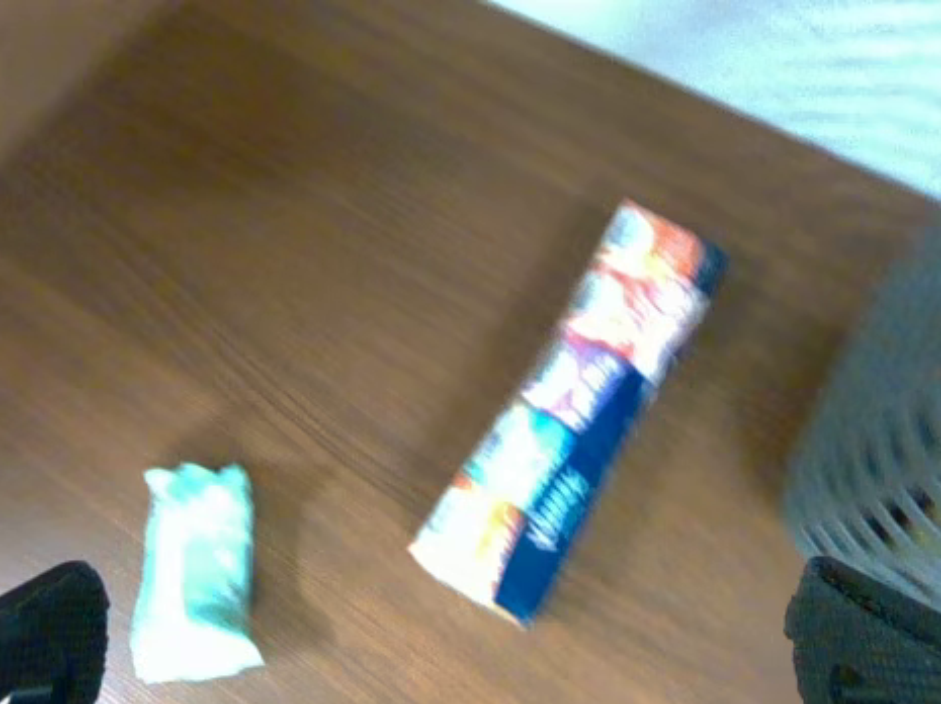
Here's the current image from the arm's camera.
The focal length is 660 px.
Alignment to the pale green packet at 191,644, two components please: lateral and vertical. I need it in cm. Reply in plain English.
The lateral and vertical move bringing the gripper in line with the pale green packet at 191,644 is 14.7 cm left and 21.0 cm down.
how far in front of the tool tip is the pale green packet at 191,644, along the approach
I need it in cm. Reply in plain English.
Depth-wise, along the approach, the pale green packet at 191,644 lies in front of the fingers by 17.2 cm.
